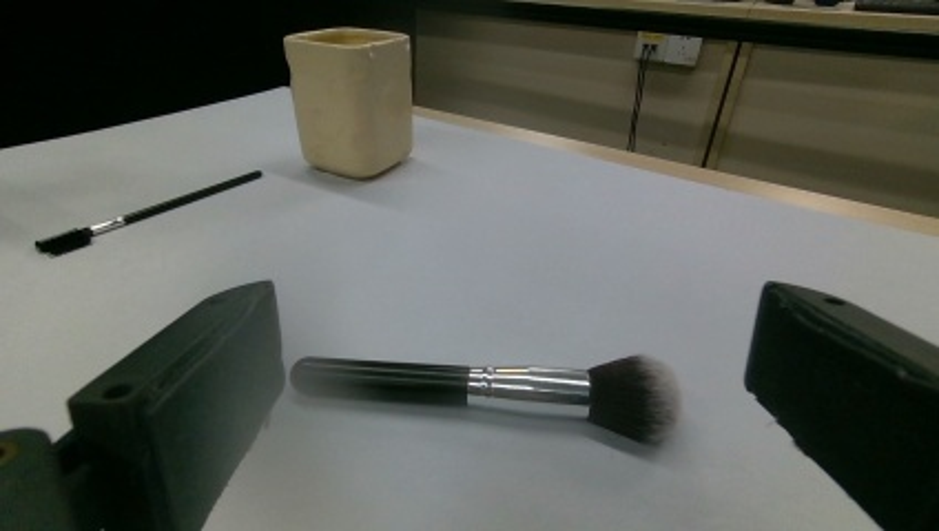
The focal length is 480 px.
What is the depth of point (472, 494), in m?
0.177
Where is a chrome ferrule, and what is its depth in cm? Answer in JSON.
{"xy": [532, 383], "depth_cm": 20.3}
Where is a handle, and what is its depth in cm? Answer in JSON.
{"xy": [324, 377], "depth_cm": 20.8}
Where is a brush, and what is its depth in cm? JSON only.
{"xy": [74, 237], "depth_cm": 31.5}
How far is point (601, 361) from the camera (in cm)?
23.6
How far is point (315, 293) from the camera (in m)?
0.278
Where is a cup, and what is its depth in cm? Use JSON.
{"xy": [346, 60], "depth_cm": 35.6}
